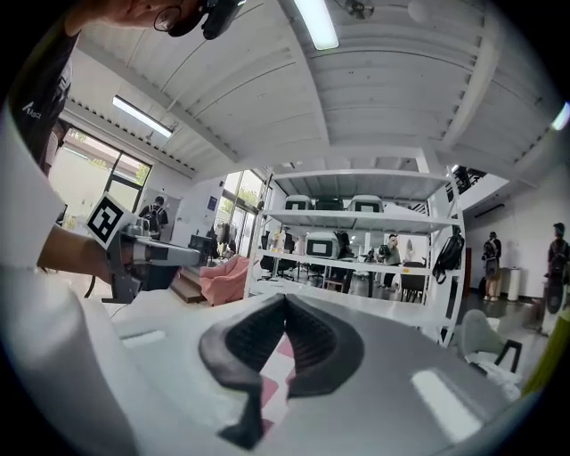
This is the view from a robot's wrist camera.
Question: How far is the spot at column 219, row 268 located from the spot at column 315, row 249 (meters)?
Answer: 1.66 metres

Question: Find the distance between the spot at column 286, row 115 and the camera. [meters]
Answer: 1.65 metres

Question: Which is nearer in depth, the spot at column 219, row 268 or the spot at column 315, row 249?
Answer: the spot at column 315, row 249

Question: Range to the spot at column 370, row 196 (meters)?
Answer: 1.21 metres

